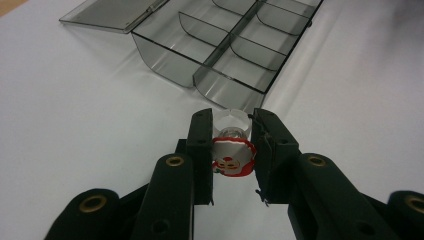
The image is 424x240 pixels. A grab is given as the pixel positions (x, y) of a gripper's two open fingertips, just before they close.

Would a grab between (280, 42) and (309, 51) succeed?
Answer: Yes

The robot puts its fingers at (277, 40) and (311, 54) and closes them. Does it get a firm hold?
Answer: Yes

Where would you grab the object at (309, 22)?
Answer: [[276, 52], [299, 61]]

